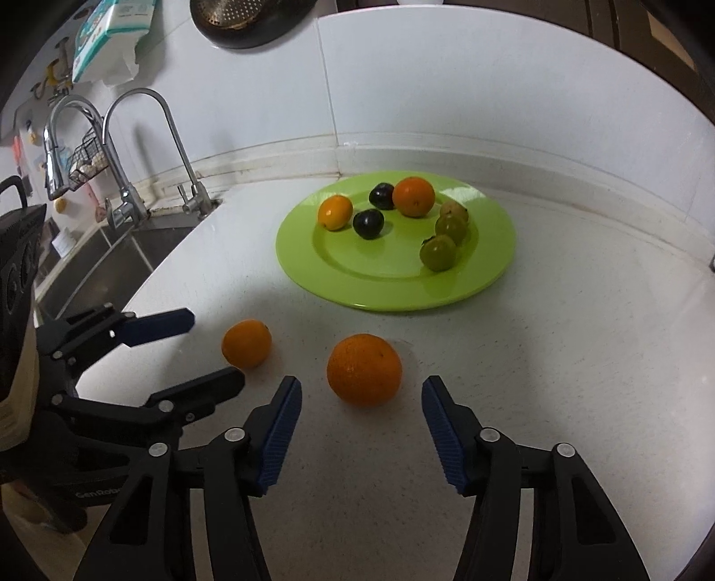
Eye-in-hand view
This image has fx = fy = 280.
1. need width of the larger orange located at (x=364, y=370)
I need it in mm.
39 mm
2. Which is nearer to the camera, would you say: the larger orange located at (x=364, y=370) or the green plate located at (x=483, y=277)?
the larger orange
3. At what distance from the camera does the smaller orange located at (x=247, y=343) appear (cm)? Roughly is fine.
16 cm
